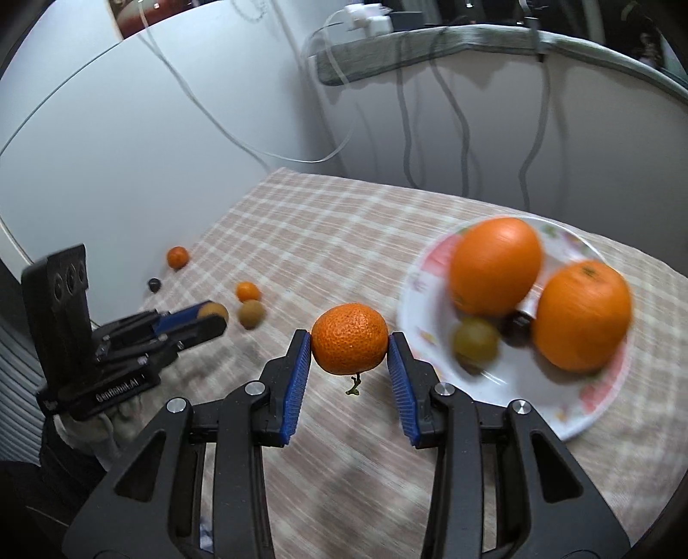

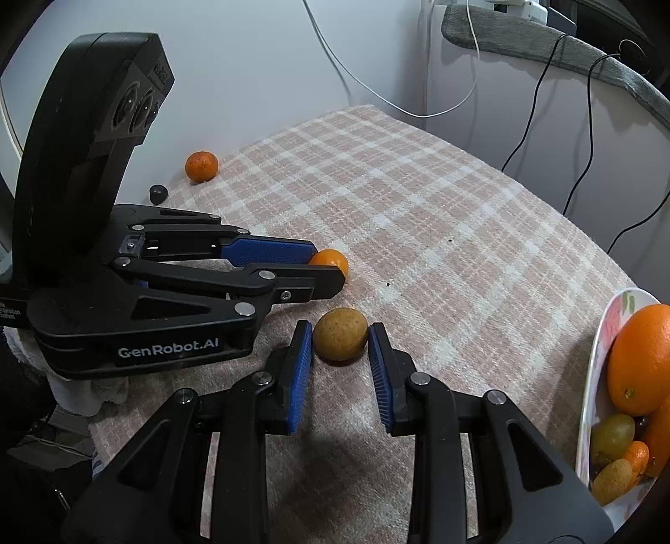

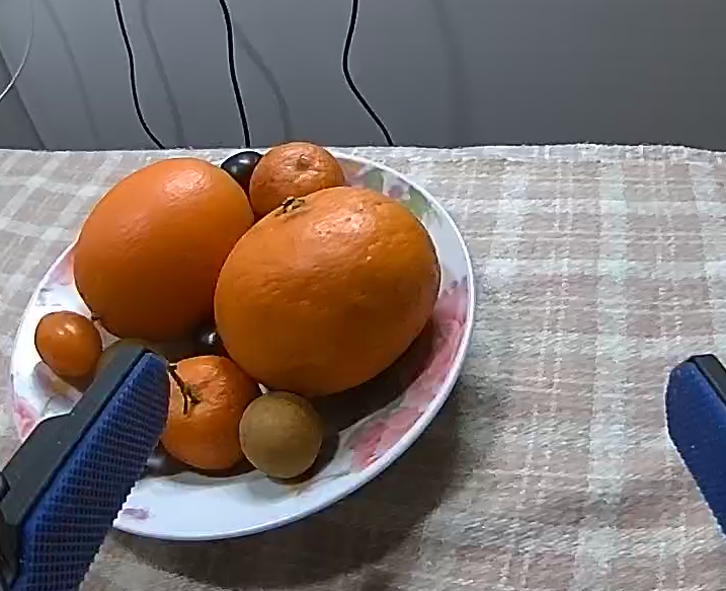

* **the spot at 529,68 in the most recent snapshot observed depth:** 44.9 cm
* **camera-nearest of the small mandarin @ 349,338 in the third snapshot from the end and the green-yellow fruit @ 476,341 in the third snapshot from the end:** the small mandarin
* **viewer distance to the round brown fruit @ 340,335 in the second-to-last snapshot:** 11.2 cm
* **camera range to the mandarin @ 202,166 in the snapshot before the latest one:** 23.7 cm
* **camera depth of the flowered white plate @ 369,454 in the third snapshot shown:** 17.4 cm
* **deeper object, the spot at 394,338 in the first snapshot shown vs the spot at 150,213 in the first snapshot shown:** the spot at 150,213 in the first snapshot shown
